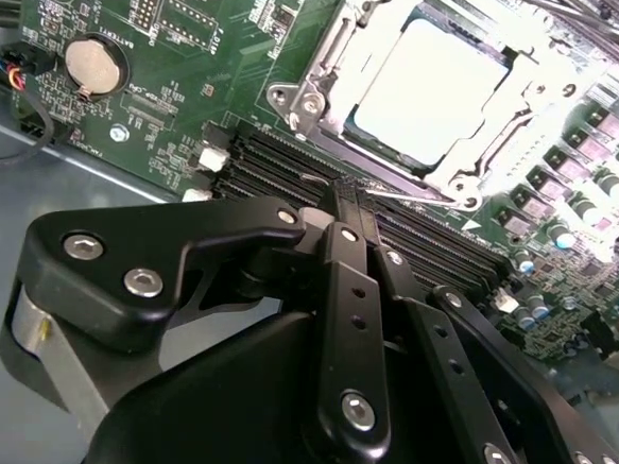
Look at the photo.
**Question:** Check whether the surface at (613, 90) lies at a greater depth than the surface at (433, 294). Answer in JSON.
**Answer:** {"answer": true}

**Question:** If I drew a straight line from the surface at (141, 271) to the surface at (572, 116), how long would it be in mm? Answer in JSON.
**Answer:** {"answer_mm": 166}

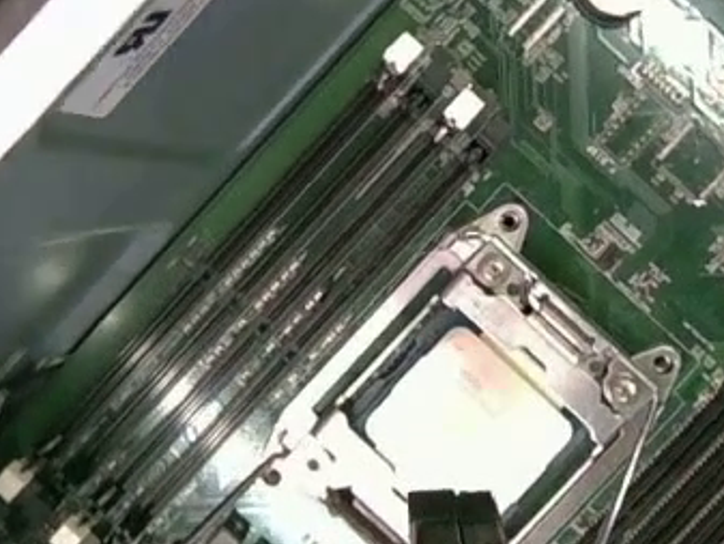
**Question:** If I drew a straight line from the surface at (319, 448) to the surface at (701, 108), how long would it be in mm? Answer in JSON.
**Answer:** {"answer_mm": 136}

